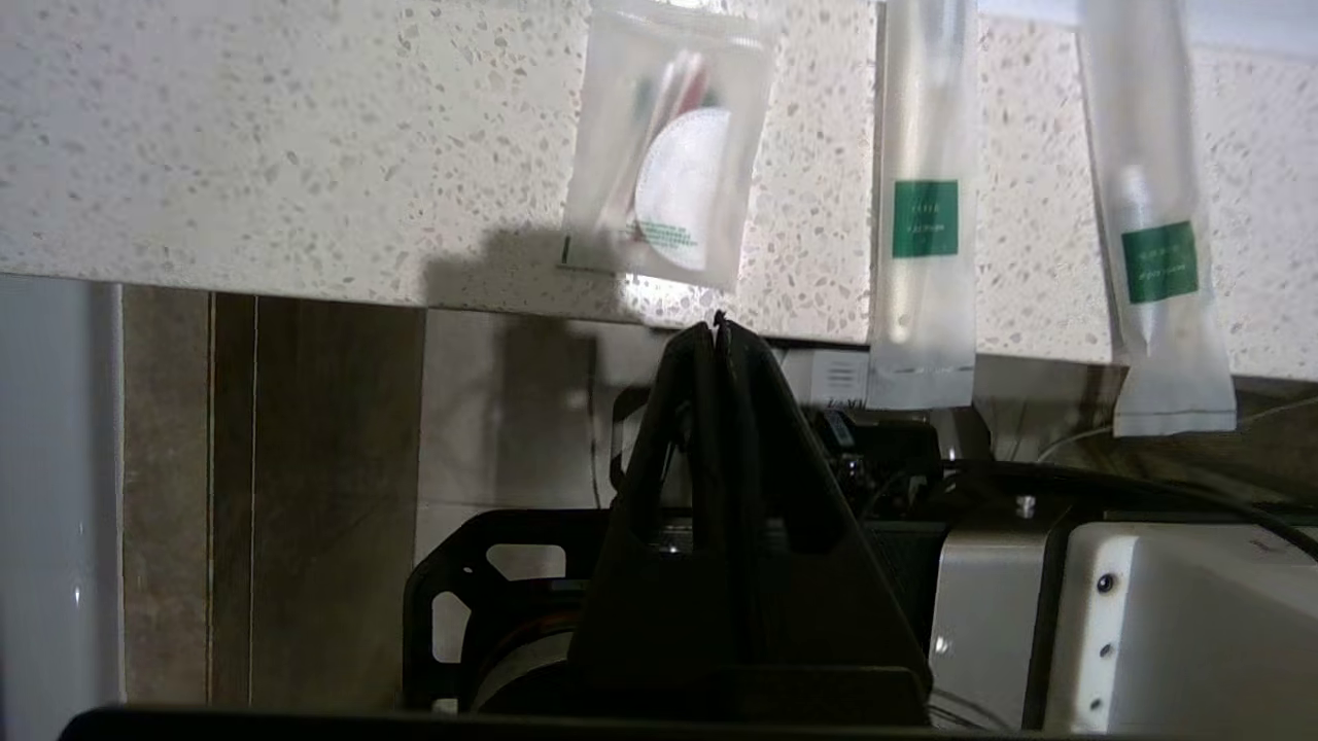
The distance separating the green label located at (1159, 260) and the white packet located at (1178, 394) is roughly five centimetres.
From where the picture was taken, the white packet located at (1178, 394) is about twenty-six centimetres away.
